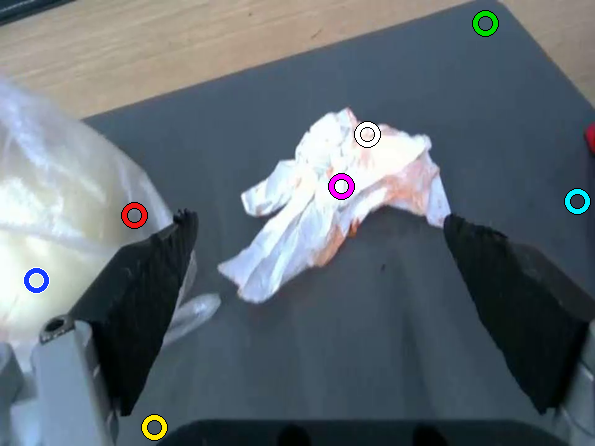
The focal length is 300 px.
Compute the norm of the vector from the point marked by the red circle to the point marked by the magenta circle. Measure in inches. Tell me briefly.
Somewhere around 3.8 in.
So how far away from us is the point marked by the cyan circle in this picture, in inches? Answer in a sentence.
The point marked by the cyan circle sits about 6.6 in away.
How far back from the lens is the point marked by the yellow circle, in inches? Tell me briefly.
Somewhere near 5.2 in.
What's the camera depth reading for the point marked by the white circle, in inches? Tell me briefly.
Depth: 6.4 in.
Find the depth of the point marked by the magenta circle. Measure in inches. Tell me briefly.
6.1 in, roughly.
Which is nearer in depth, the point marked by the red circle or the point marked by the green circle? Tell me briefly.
Going with the point marked by the red circle.
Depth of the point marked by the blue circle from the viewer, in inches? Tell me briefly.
Somewhere near 4.6 in.
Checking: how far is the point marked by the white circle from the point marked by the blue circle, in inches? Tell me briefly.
Best guess: 6.1 in.
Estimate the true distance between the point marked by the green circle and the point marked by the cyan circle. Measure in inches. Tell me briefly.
5.1 in or so.
